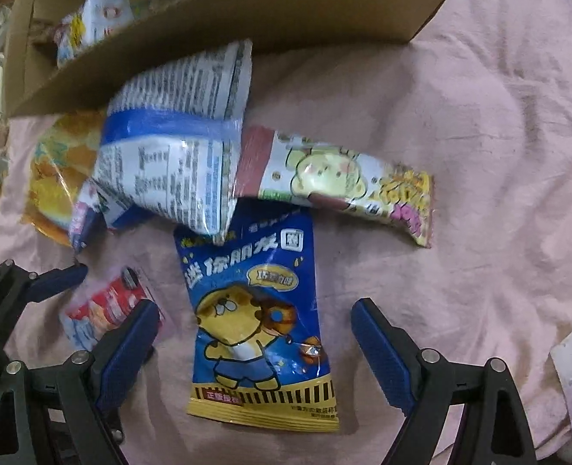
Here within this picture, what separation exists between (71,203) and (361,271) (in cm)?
18.0

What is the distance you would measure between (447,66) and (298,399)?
206 mm

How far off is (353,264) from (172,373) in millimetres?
125

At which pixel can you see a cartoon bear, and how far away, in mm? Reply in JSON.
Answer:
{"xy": [257, 309], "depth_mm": 120}

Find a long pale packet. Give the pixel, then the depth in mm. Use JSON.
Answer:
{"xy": [339, 175], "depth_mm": 112}

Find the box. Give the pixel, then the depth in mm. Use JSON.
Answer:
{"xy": [266, 15], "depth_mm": 99}

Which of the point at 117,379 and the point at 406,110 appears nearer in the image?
the point at 117,379

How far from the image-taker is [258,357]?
11.6 centimetres

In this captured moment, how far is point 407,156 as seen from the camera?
4.81 inches

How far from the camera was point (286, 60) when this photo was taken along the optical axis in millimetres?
140

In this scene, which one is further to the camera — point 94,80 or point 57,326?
point 57,326

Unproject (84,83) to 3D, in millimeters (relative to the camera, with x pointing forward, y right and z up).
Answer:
(115, -128, 98)

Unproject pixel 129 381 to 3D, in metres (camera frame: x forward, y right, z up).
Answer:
(0.071, -0.053, -0.053)

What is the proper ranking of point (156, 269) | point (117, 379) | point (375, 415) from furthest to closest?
point (156, 269)
point (375, 415)
point (117, 379)

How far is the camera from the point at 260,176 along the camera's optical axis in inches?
4.47

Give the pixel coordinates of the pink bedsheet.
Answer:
(482, 158)

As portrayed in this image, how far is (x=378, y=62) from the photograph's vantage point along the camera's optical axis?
0.425 feet

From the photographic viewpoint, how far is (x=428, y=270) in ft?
0.373

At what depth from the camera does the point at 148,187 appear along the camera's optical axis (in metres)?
0.112

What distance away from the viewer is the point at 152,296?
0.146m

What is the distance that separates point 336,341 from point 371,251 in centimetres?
4.6
